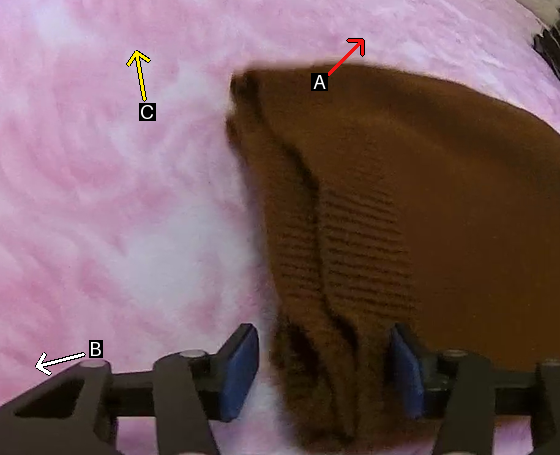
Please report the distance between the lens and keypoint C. 10.4 inches
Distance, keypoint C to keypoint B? 7.9 inches
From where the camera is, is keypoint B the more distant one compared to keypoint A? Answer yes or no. no
